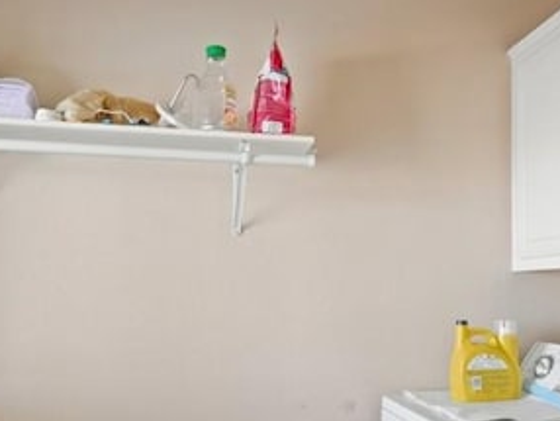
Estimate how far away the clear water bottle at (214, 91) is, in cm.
178.4
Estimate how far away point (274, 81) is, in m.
1.732
